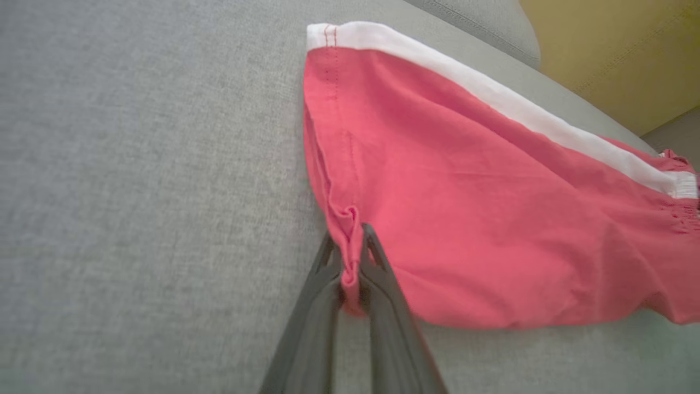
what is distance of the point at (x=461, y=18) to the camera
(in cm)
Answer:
45.3 cm, roughly.
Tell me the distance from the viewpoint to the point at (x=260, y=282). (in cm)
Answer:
I'd say 10.3 cm.
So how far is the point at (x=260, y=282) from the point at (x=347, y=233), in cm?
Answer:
4.0 cm
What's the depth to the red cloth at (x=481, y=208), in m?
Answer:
The red cloth at (x=481, y=208) sits about 0.136 m away.
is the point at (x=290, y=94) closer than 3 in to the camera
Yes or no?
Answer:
No
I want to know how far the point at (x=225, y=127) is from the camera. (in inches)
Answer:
It's 4.8 in away.
